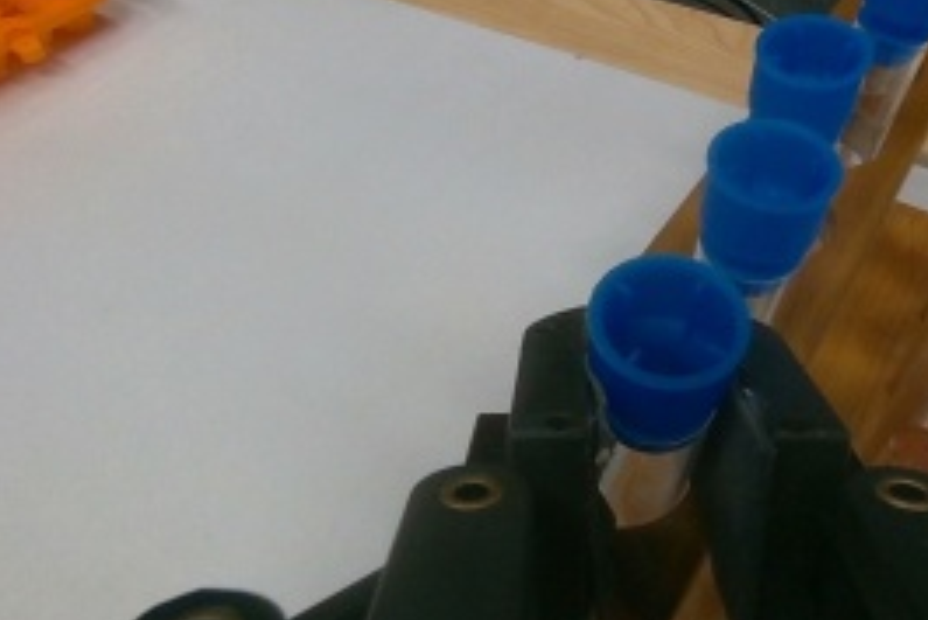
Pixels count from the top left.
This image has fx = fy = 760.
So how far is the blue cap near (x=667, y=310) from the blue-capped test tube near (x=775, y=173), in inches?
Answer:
roughly 0.8 inches
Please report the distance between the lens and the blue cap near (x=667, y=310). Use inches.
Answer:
roughly 2.9 inches
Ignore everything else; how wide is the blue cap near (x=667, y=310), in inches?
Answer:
roughly 0.6 inches
